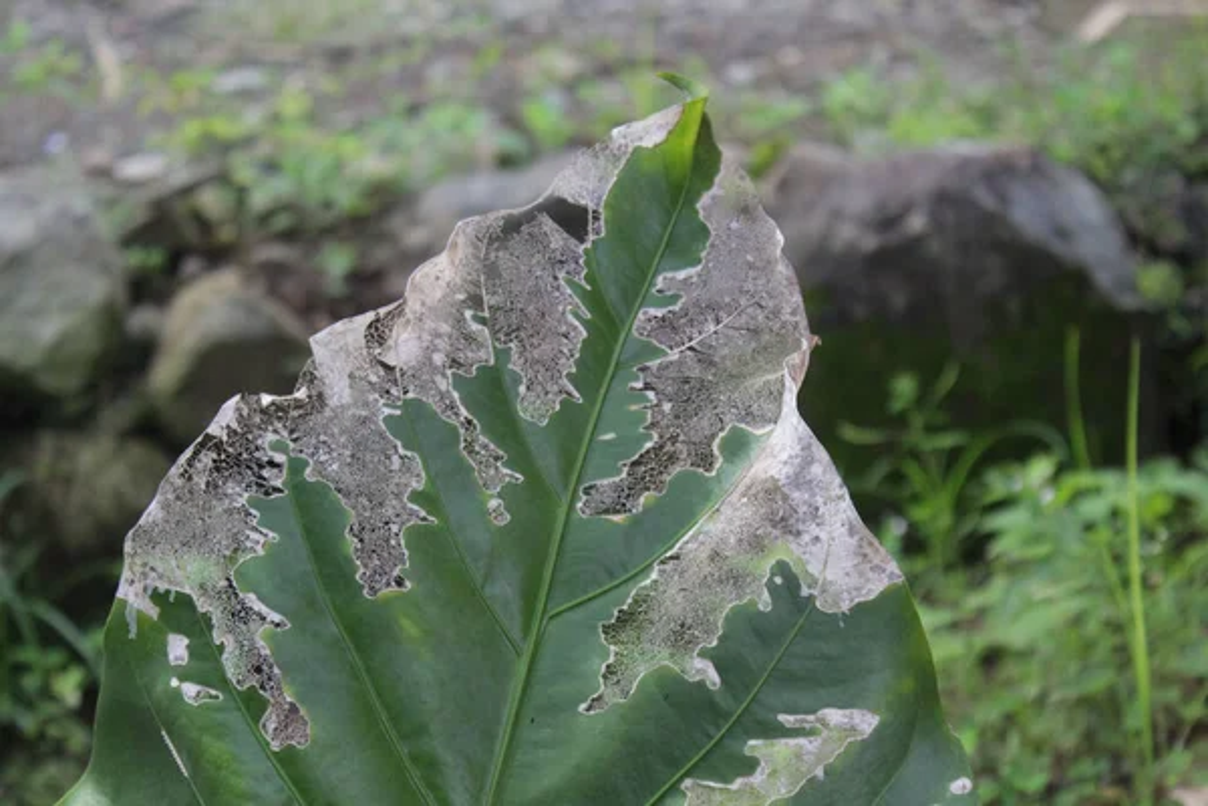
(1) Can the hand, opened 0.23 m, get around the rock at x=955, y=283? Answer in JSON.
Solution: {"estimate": false}
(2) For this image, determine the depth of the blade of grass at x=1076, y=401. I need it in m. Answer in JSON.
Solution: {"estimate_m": 1.78}
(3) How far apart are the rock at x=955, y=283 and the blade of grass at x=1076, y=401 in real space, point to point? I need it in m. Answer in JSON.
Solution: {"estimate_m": 0.17}
